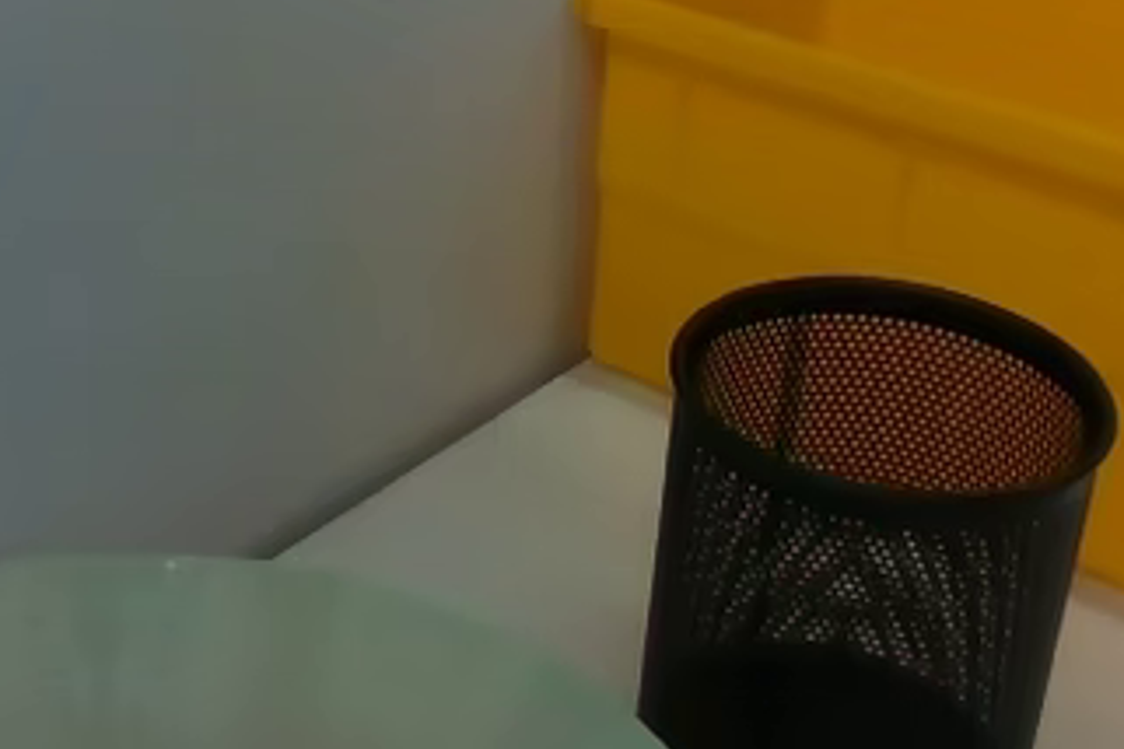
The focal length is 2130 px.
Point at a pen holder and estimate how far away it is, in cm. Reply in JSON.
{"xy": [870, 586], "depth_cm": 39.8}
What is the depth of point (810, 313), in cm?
45.5
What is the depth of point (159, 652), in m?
0.434
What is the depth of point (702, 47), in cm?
53.8
